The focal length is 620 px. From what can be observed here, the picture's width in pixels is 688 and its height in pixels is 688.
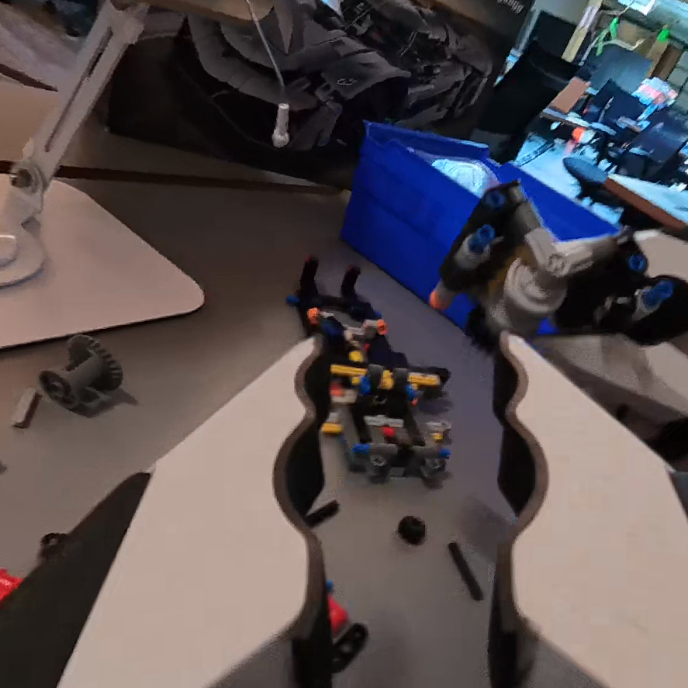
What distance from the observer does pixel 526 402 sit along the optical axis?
10.5cm

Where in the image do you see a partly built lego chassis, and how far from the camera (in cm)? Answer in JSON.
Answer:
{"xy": [385, 420], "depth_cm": 34.8}

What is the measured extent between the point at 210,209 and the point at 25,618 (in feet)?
1.599

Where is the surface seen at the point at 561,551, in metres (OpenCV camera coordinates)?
(0.028, 0.027, 0.075)

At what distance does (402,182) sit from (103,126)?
0.277m

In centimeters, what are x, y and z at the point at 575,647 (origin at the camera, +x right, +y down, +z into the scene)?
(2.5, 3.3, 6.2)

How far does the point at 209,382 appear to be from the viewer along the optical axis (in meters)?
0.342

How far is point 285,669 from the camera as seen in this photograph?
6.8 cm

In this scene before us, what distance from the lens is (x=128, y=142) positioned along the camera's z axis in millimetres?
597

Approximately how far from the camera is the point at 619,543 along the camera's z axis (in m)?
0.075

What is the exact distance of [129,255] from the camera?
1.366 feet

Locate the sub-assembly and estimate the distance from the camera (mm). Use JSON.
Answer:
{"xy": [534, 270], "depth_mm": 179}

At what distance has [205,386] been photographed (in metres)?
0.337

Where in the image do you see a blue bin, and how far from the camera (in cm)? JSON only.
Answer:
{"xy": [409, 194], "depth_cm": 52.3}

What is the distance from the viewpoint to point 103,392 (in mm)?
306
